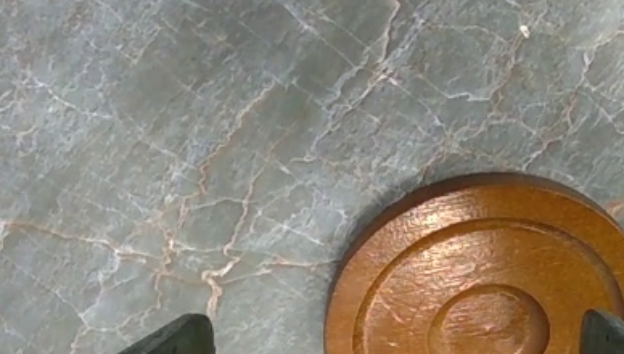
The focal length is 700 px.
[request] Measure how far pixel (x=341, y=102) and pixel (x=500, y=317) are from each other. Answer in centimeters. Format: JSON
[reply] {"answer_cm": 8.6}
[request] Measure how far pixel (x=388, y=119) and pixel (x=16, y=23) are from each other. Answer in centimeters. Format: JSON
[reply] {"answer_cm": 10.6}
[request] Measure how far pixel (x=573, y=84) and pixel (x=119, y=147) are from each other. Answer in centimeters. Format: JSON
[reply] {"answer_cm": 13.6}
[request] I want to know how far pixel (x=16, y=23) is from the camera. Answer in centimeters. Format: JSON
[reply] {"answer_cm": 20.7}
